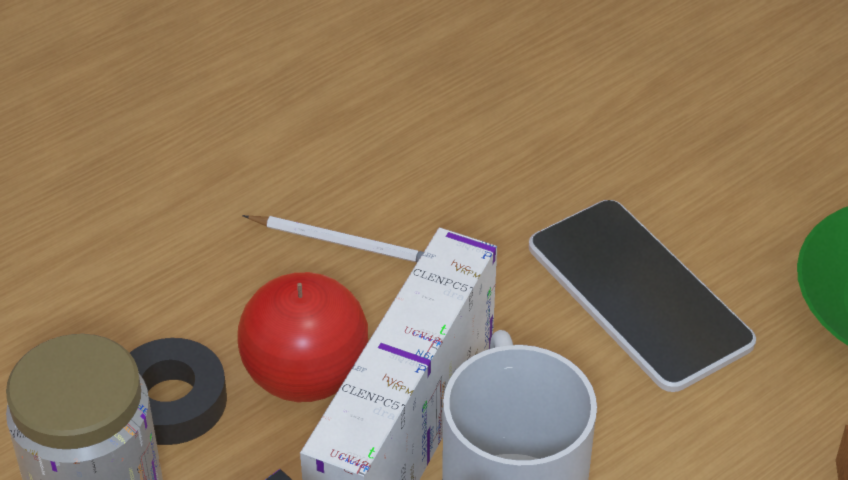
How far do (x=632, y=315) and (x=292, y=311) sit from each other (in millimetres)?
220

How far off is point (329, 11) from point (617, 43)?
21.4cm

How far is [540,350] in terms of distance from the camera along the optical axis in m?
0.96

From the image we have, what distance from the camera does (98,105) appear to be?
1.24 m

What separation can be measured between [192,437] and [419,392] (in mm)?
157

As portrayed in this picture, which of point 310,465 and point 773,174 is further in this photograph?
point 773,174

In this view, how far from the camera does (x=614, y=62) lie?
127.3 centimetres

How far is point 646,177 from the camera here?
1191 mm

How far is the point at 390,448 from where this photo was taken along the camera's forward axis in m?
0.94

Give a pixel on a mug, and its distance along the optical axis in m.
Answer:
(517, 416), 1.000 m

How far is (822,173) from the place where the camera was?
1.19 metres

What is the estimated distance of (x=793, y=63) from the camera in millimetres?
1273

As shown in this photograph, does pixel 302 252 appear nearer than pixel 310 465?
No

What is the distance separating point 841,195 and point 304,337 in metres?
0.40

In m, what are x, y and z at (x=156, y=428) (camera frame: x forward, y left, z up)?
(1.023, 0.155, -0.109)

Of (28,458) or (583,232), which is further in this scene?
(583,232)

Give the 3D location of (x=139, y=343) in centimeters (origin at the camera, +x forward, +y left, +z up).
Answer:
(108.8, 17.5, -6.4)

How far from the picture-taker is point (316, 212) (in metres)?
1.17
